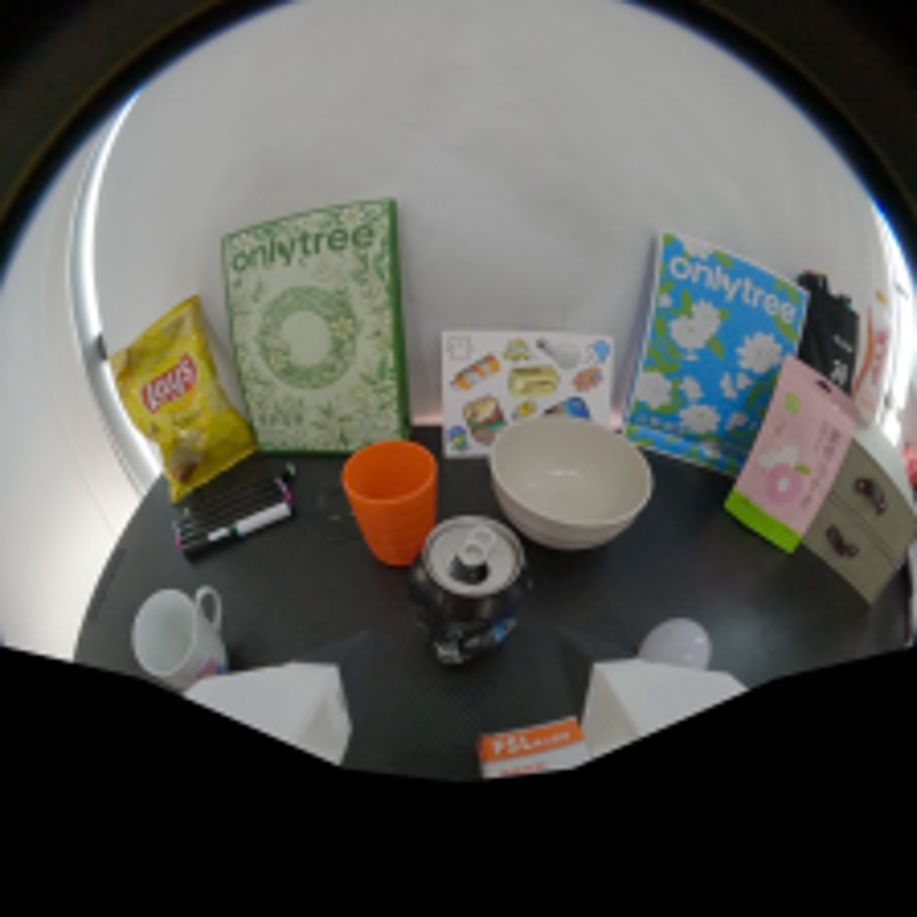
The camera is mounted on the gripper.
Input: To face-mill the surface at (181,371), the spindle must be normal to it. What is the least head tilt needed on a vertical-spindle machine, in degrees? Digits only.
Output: 64
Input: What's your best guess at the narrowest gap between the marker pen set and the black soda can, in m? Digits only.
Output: 0.195
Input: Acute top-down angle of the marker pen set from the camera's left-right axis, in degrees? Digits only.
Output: 28
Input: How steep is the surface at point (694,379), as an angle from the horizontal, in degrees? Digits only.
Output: 88
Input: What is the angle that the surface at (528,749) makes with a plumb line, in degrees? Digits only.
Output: 88
